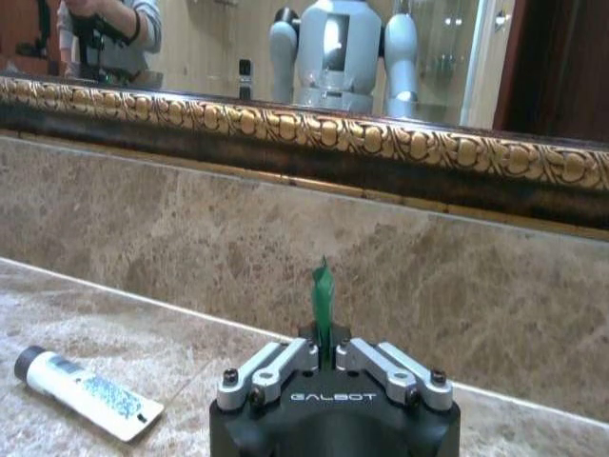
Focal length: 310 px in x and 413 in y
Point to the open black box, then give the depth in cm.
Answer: There isn't an open black box in this view.
